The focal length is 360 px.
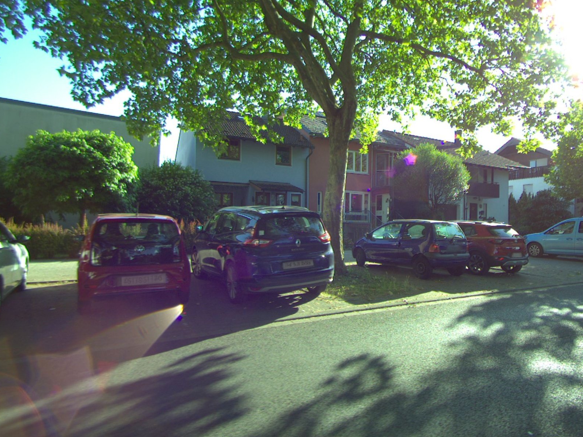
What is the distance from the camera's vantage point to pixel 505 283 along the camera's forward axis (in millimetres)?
8210

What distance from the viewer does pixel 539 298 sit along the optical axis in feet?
22.5

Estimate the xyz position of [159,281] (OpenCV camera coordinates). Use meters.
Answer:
(-2.02, 0.93, 5.67)

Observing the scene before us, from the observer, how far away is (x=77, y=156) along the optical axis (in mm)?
13606

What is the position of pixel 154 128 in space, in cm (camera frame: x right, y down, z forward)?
(-396, -252, 1077)

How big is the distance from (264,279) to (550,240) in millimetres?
14700

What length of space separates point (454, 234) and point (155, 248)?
7.05 meters

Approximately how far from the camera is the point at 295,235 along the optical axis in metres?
6.01

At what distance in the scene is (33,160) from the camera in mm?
12830

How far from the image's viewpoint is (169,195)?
16.9 meters

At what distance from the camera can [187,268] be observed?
234 inches

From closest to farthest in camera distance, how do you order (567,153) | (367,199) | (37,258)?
(37,258), (567,153), (367,199)

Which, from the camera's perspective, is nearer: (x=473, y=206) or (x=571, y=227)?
(x=571, y=227)

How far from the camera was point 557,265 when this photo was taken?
11.8m

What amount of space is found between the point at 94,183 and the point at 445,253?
12997 millimetres

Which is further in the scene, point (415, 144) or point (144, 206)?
point (415, 144)

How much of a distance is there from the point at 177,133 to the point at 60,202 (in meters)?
13.4

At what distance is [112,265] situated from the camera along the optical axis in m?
5.45

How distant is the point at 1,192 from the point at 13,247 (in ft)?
33.4

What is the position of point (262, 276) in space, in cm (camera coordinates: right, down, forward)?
(-45, 88, 576)

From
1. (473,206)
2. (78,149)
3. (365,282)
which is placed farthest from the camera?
(473,206)

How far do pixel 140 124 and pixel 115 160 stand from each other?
12.8 feet

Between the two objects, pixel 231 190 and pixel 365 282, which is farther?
pixel 231 190
